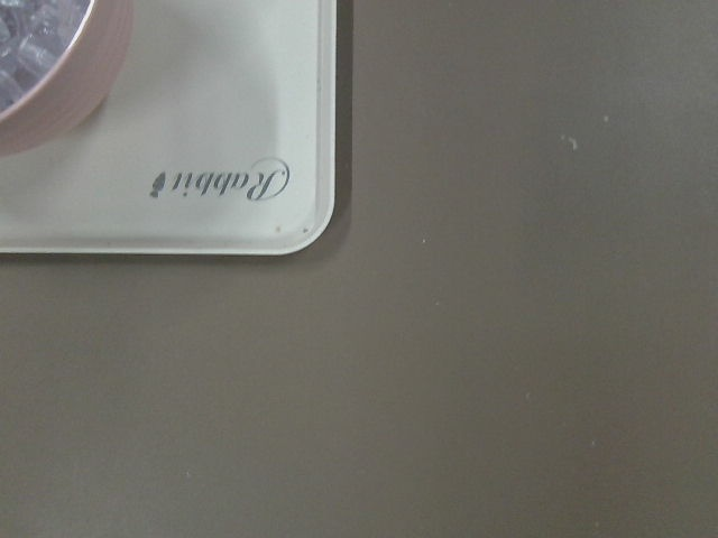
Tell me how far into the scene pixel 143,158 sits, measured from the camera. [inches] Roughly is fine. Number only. 13
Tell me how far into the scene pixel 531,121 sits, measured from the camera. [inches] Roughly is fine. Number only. 12
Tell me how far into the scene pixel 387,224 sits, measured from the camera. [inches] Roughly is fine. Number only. 12
